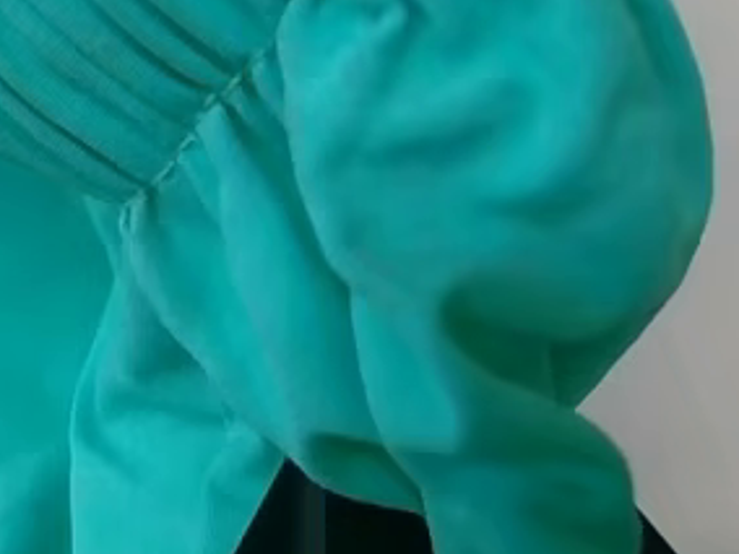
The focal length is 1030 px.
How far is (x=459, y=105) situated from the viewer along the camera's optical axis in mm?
63

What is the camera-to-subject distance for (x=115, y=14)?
0.243 ft

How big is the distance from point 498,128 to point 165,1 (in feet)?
0.088

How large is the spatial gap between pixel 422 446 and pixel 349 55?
0.081 feet

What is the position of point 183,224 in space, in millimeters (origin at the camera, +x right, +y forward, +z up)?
(-14, 78, 4)

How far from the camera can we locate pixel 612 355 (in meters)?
0.067

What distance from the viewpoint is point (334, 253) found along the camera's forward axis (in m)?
0.064

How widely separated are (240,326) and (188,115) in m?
0.016

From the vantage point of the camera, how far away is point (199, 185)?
0.252 ft

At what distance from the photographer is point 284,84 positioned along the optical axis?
0.227 feet

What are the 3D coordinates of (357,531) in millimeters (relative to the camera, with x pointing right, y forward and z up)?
(-1, 63, -16)

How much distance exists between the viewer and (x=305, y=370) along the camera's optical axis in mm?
66

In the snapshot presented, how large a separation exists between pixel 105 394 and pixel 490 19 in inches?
2.27

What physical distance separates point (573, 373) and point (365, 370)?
0.046ft

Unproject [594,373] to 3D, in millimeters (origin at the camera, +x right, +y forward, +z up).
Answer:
(15, 68, -6)

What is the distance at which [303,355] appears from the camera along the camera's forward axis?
6.6cm

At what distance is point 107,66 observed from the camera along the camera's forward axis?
0.250 ft
